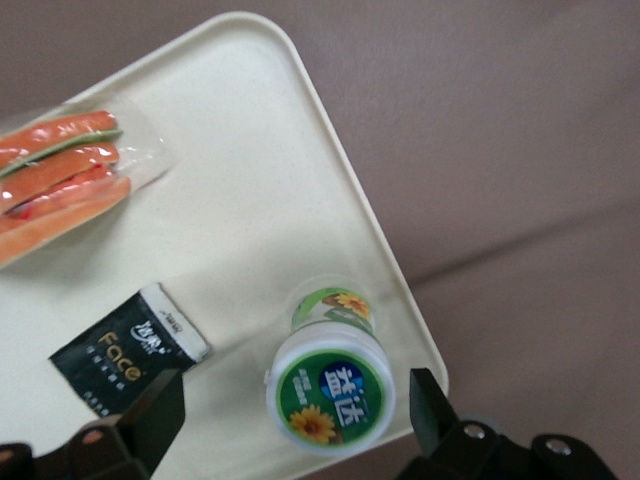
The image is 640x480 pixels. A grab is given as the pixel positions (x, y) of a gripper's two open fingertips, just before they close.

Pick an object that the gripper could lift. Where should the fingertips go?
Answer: [[254, 361], [410, 369]]

